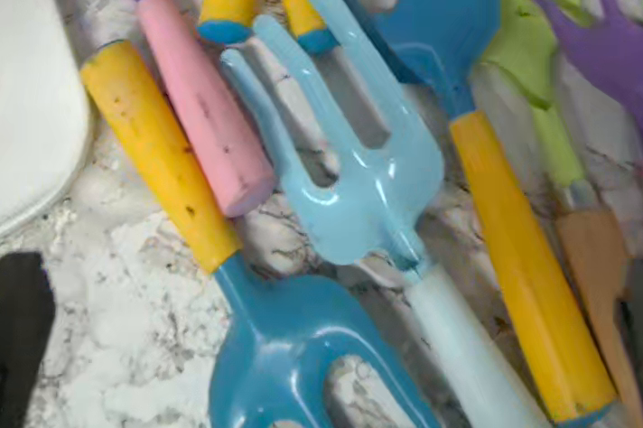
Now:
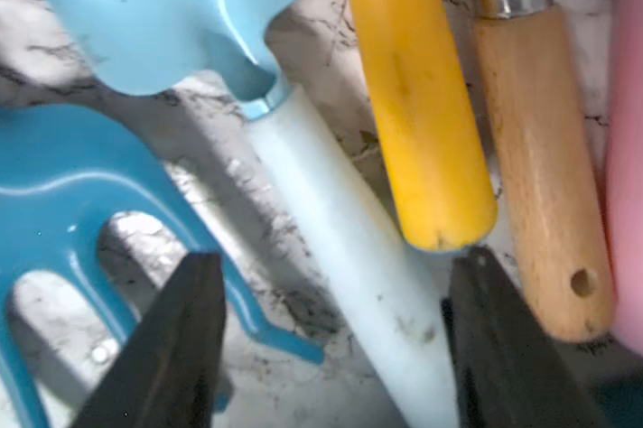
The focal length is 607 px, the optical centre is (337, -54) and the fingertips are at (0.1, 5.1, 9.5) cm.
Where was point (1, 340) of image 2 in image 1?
out of view
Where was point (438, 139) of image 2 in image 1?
[553, 318]
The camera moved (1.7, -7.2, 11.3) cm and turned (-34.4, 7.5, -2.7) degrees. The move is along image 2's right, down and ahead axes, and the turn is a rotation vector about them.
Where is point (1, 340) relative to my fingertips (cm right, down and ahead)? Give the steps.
Same point in image 1: out of view, so can't triangulate
Depth: about 16.0 cm
Right of the camera: about -8.9 cm
Down from the camera: about 9.7 cm
From the fingertips = (right, down, depth) - fingertips = (-8.9, 9.7, 16.0) - (0.1, 5.1, 9.5) = (-9.0, 4.6, 6.5) cm
Would closing now pinch that exact spot? no
